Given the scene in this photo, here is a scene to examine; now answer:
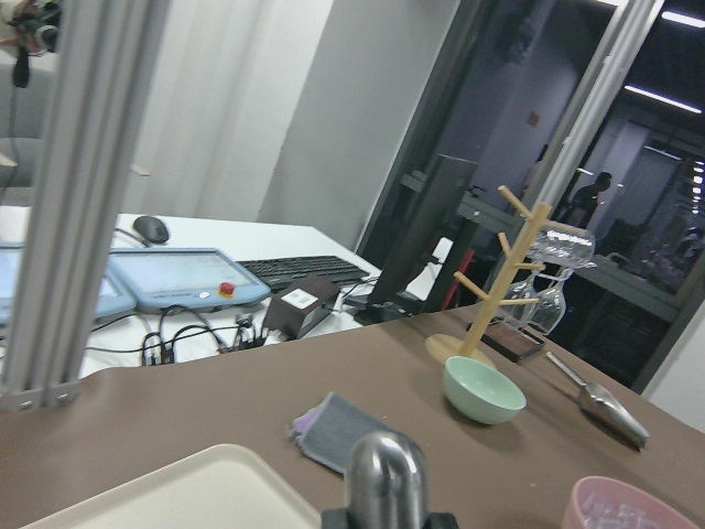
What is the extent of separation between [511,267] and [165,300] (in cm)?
56.5

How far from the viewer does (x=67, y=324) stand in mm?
431

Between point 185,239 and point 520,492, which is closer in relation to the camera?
point 520,492

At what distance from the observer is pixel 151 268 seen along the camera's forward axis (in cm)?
89.8

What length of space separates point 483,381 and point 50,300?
0.627m

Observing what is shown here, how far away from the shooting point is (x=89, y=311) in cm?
43.6

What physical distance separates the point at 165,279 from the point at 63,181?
0.521 meters

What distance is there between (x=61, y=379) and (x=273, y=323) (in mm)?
410

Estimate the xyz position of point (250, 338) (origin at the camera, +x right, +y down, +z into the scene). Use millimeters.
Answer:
(-158, 110, 791)

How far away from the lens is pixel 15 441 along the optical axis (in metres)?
0.421

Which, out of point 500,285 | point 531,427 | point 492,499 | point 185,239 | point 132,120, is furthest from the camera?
point 185,239

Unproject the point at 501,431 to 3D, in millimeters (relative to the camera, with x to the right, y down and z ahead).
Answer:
(218, 241, 753)

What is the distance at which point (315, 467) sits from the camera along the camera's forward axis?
0.520 m

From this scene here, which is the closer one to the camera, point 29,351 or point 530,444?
point 29,351

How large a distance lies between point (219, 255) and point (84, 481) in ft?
2.146

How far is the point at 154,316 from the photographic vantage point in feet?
2.635

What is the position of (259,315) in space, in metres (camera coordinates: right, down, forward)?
(-0.165, 0.085, 0.903)

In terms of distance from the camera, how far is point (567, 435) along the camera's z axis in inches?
32.37

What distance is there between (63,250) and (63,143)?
8.6 cm

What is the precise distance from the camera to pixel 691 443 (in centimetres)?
97.4

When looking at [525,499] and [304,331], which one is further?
[304,331]

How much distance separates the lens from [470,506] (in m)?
0.571

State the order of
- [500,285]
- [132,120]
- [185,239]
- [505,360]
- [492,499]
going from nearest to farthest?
[132,120] < [492,499] < [500,285] < [505,360] < [185,239]
